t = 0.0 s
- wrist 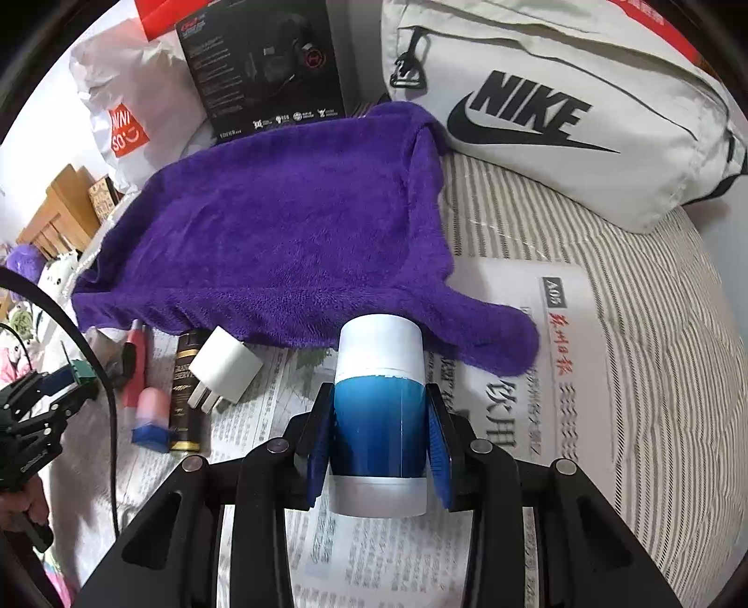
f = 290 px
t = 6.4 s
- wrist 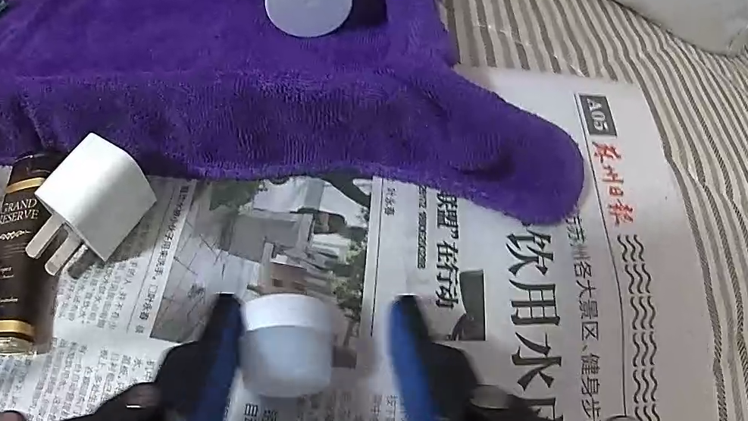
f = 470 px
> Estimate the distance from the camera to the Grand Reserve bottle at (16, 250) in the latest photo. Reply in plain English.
It's about 13.3 centimeters away.
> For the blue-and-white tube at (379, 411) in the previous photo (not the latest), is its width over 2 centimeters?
Yes
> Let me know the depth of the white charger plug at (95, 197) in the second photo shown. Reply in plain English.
Approximately 12.8 centimeters.
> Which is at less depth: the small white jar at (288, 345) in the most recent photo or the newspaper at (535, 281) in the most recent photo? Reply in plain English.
The small white jar is nearer the lens.
